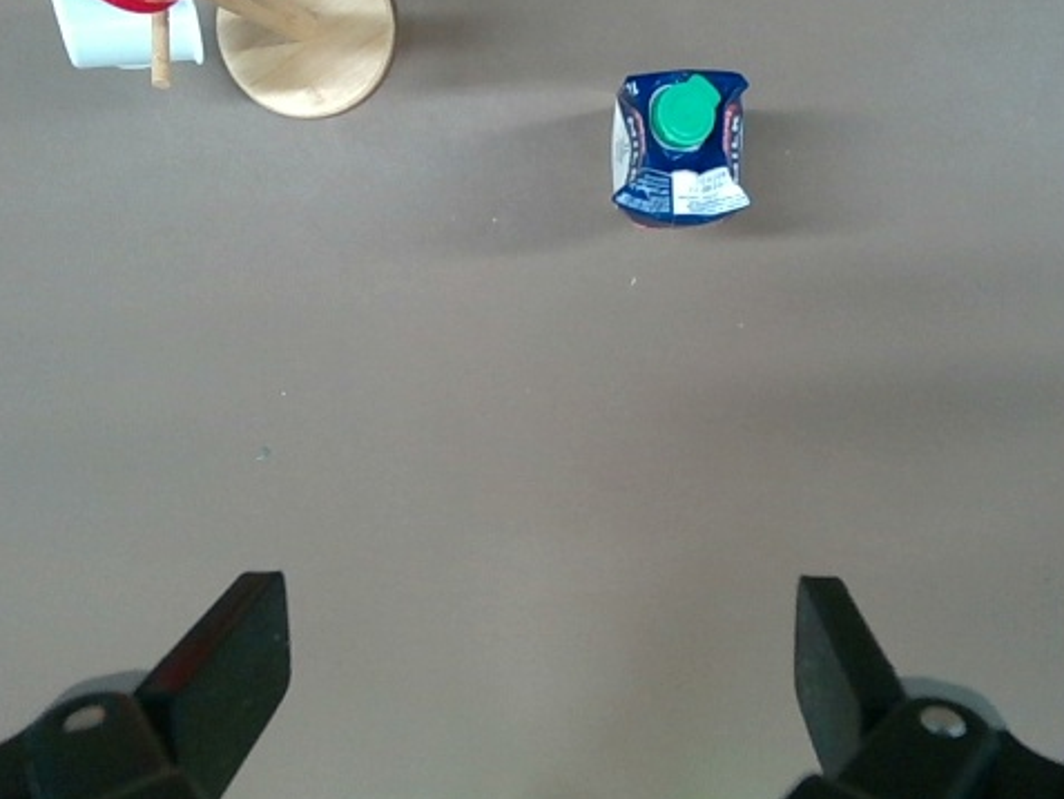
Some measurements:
> depth from camera for the green cap
A) 20.3 cm B) 41.2 cm
B) 41.2 cm
> Looking at the picture, what's the actual width of the green cap?
A) 0.7 cm B) 3.2 cm C) 1.5 cm
B) 3.2 cm
